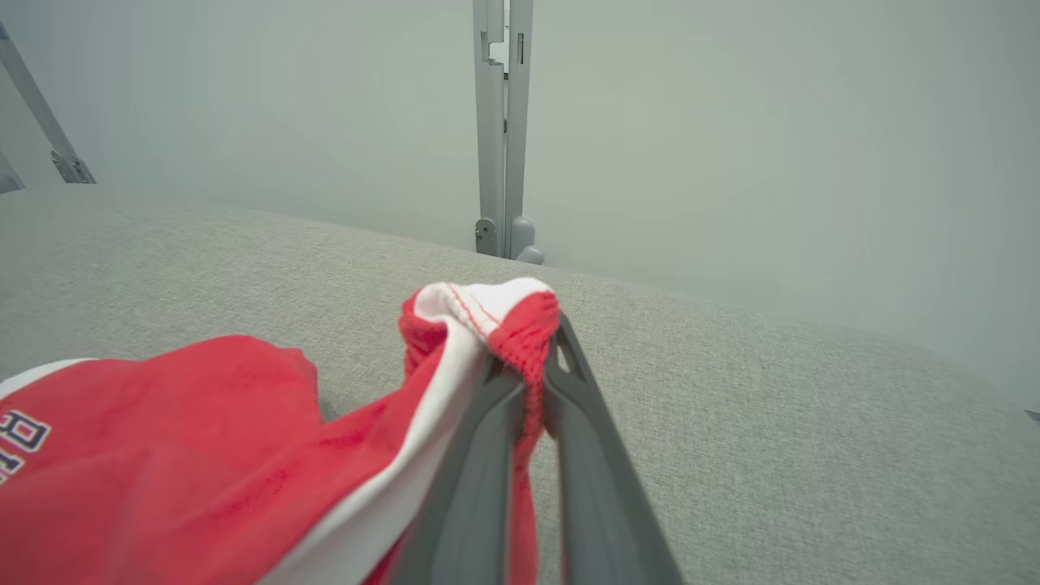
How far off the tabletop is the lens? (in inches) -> 7.2
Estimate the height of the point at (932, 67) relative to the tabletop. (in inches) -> 7.0
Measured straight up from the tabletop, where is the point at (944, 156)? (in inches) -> 3.6
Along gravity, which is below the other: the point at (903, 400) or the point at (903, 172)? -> point at (903, 400)
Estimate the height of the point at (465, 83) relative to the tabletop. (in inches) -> 3.7
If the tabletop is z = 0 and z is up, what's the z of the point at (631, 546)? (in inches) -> 5.1
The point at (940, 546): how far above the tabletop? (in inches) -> 0.0
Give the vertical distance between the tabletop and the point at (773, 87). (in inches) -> 5.2
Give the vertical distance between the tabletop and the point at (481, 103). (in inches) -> 2.7
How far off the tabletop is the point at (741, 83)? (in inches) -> 5.2
